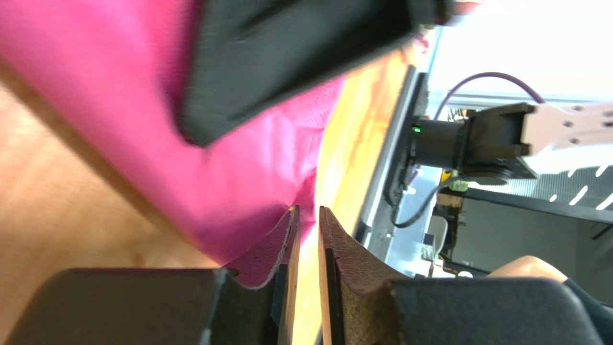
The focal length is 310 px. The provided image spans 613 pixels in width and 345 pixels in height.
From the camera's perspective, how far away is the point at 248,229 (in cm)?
13.0

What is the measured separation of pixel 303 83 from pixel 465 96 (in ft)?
2.092

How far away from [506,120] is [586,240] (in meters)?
4.466

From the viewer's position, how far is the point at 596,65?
554mm

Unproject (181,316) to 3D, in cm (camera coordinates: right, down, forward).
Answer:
(-1.3, 1.4, 3.0)

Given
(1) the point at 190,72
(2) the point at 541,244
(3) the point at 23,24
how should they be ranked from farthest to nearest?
(2) the point at 541,244 > (1) the point at 190,72 > (3) the point at 23,24

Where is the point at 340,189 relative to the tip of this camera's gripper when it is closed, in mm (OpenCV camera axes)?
(25, -8, 110)

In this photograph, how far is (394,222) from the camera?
0.371m

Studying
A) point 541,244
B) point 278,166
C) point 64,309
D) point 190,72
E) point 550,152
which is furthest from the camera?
point 541,244

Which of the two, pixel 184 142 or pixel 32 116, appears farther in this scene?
pixel 184 142

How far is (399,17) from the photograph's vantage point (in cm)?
9.0

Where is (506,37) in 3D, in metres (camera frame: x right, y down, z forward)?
(0.366, -0.258, 0.575)

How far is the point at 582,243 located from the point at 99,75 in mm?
4806

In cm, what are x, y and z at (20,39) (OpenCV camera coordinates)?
(-6.2, -2.9, 6.6)

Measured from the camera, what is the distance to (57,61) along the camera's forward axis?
0.070 m

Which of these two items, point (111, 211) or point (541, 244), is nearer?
point (111, 211)

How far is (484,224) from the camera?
13.180 feet

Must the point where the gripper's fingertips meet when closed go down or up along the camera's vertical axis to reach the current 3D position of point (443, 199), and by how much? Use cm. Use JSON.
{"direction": "down", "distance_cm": 30.2}

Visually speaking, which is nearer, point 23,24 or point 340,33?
point 23,24

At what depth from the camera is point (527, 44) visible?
22.48 inches

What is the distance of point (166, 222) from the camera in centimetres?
11.4

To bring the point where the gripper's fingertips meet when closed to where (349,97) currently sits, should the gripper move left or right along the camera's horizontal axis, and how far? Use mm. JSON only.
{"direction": "right", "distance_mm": 31}

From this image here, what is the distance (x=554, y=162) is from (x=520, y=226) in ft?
14.200

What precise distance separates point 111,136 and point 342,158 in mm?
185

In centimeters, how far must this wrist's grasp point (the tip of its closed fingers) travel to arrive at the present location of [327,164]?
8.5

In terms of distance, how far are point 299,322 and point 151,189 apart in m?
0.177

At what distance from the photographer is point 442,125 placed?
391mm
